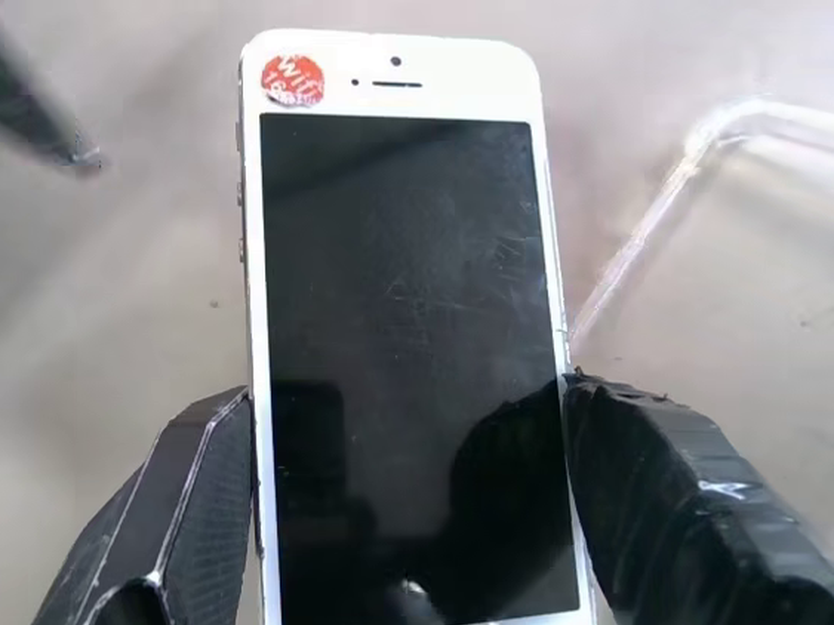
> gripper aperture needed for the round red sticker (millimeters)? Return JSON.
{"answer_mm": 11}
> Range to the round red sticker (millimeters)? Return JSON.
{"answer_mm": 105}
> The round red sticker at pixel (292, 77) and the white smartphone at pixel (427, 584): distance (millimeters)? Return JSON.
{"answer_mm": 90}
